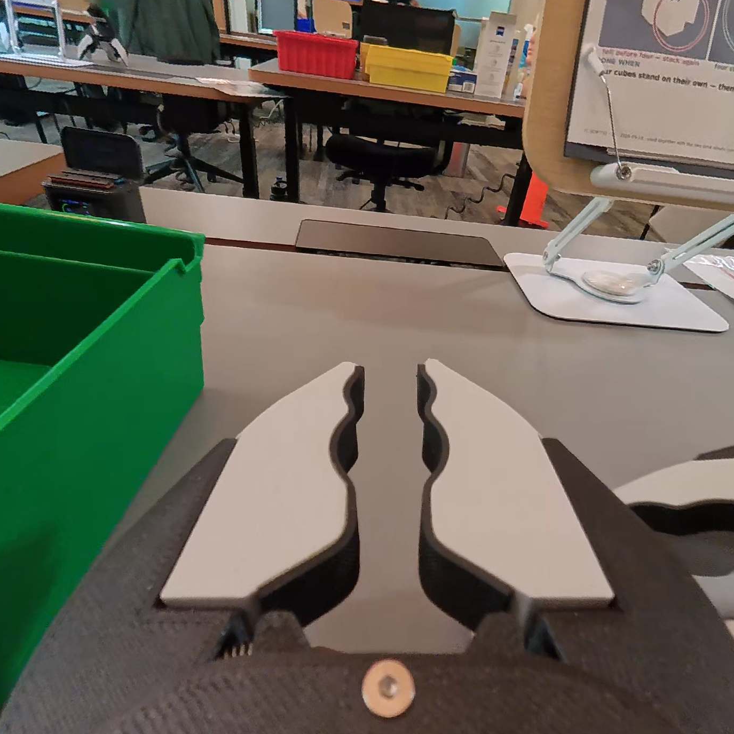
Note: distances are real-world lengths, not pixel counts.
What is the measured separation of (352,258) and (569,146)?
245 mm

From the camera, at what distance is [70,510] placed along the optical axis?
0.171 meters

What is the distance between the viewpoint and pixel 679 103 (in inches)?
13.19

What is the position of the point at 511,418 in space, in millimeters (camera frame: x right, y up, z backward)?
(34, -12, -97)

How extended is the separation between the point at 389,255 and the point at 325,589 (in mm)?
488

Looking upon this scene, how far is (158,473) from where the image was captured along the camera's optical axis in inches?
9.52

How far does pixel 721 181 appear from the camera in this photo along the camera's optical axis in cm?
33.6

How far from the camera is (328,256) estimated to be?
1.650 feet

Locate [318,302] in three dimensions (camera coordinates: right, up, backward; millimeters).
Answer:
(-43, 58, -414)

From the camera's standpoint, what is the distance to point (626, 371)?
1.196ft

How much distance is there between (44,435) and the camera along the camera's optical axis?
0.479 feet

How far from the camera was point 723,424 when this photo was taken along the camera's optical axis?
12.36 inches

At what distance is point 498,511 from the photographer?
2.90 inches

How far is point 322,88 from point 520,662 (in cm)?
173.9

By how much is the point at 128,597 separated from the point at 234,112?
2079 mm

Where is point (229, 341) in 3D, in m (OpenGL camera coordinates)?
(-0.106, 0.018, -0.350)
